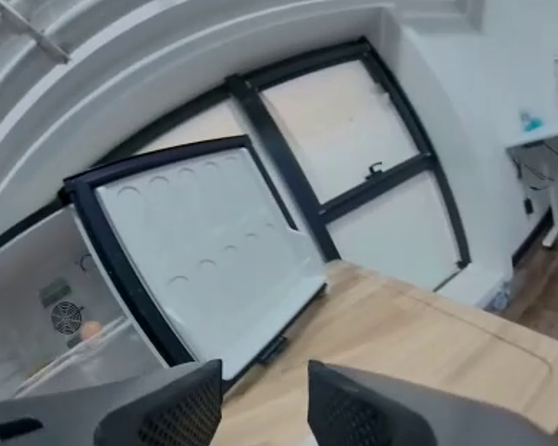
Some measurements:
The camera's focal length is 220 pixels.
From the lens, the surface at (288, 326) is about 388 mm away.
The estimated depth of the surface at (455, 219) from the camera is 1209 mm.
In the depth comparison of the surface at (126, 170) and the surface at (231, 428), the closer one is the surface at (231, 428).
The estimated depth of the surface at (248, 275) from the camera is 417 mm.
